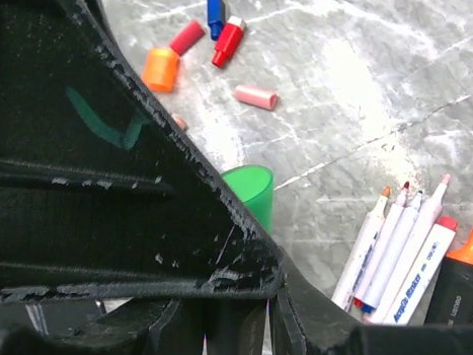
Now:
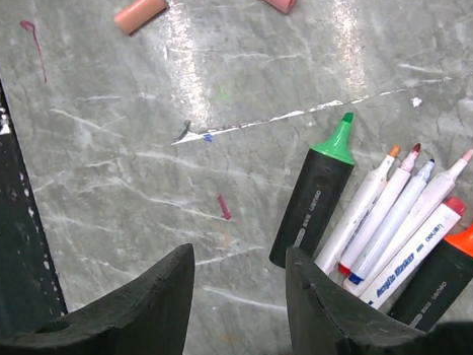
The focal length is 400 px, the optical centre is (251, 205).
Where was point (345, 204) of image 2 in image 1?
[351, 245]
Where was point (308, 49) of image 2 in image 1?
[293, 130]
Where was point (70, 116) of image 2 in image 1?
hidden
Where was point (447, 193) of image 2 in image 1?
[436, 214]
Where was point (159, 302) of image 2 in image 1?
on the gripper
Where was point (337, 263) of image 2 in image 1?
[351, 297]
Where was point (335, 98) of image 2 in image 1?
[322, 161]
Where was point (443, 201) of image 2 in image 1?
[434, 222]
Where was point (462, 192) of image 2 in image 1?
[453, 212]
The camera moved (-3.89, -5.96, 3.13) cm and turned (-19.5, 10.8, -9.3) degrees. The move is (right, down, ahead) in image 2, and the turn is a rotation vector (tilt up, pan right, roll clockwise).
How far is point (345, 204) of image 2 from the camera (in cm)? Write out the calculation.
Match in image 1: (351, 245)
Lens distortion: small
Without the rotation = (351, 245) rotated by (19.5, -10.8, 9.3) degrees = (278, 117)
Parallax in y = 117 − 204 = -87 px
Pixels from centre = 117 − 205 = -88 px
Depth = (focal length × move down − pixels from centre × move ahead) / parallax = (400 × (-5.96) − (-88) × 3.13) / (-87) = (-2384 − (-275.44)) / (-87) = -2108.56 / (-87) = 24.2 cm
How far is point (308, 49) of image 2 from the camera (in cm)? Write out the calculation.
Match in image 1: (293, 130)
Lens distortion: small
Without the rotation = (293, 130) rotated by (19.5, -10.8, 9.3) degrees = (243, -23)
Parallax in y = -23 − 49 = -72 px
Pixels from centre = -23 − 205 = -228 px
Depth = (focal length × move down − pixels from centre × move ahead) / parallax = (400 × (-5.96) − (-228) × 3.13) / (-72) = (-2384 − (-713.64)) / (-72) = -1670.36 / (-72) = 23.2 cm
